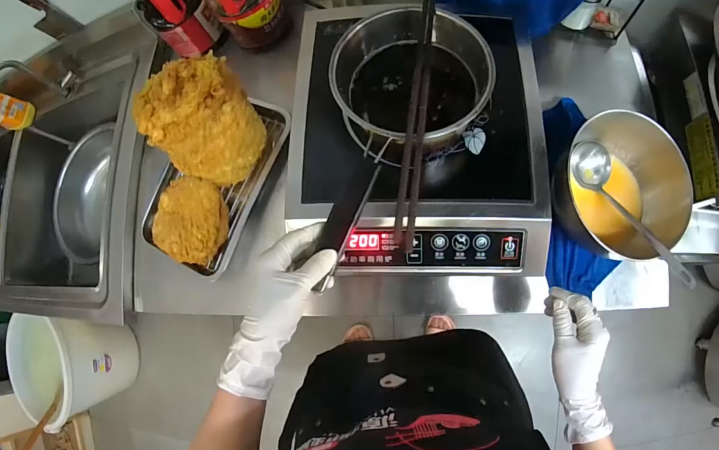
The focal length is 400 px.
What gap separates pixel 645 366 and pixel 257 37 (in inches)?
65.03

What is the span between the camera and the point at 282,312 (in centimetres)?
35.8

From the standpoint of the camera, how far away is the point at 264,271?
1.205ft

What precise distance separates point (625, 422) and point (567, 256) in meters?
1.189

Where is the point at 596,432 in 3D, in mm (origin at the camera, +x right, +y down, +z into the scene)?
(255, 217, 326)

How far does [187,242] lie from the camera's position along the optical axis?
595mm

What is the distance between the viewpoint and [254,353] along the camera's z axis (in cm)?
34.3

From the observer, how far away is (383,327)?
1321 millimetres

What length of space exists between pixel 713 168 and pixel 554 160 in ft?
1.102

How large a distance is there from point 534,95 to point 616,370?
1275 millimetres

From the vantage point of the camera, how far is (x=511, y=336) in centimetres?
119.6

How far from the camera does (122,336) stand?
1482 millimetres

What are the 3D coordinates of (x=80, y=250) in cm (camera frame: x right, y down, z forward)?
(-86.7, 4.8, 100.2)

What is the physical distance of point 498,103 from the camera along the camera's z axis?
59.6cm

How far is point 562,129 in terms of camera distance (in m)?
0.574

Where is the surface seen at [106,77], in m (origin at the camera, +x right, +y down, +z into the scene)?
(-0.603, -0.367, 0.756)
